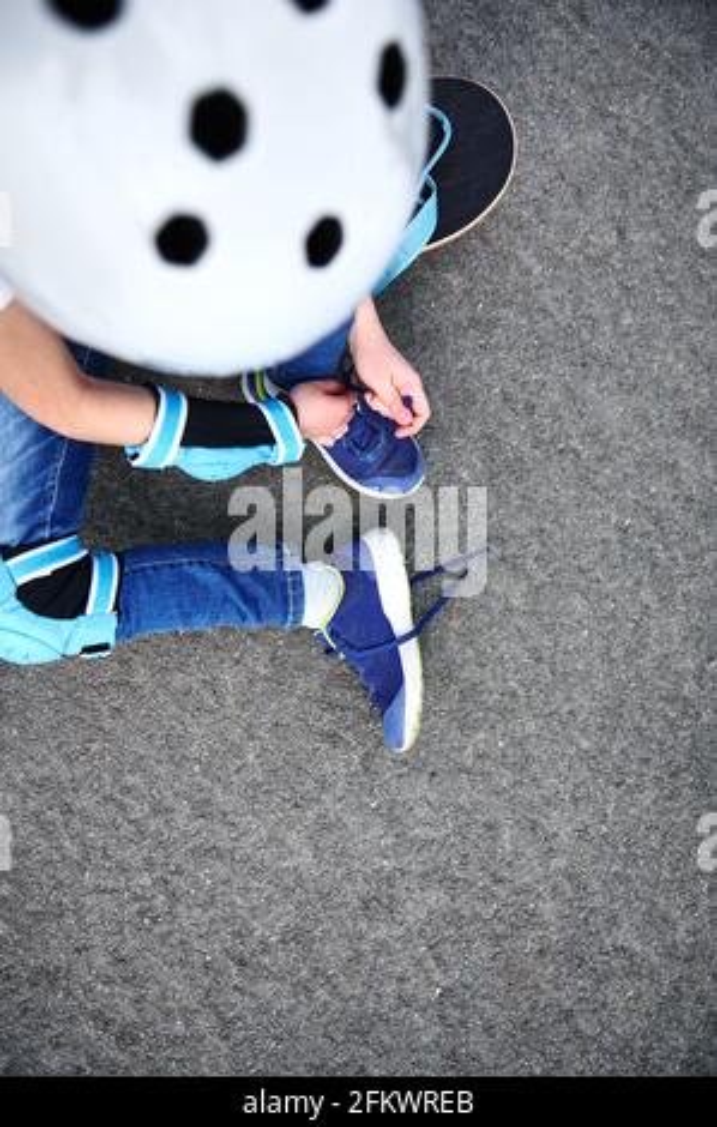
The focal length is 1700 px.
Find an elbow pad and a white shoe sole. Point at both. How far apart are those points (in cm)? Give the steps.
Elbow pad: pixel (224, 444), depth ~ 140.2 cm
White shoe sole: pixel (399, 622), depth ~ 161.1 cm
Difference in the image plane ~ 21.4 cm
Depth difference = 161.1 - 140.2 = 20.9 cm
Total distance = sqrt(difference in the image plane**2 + depth difference**2) = sqrt(21.4**2 + 20.9**2) = 29.9 cm
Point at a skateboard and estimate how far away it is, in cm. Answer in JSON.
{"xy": [459, 171], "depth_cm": 166.0}
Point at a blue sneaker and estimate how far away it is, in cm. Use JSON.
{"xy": [380, 634], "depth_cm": 160.1}
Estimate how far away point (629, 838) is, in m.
1.655
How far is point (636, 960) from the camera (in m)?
1.644
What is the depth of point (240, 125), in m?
1.016
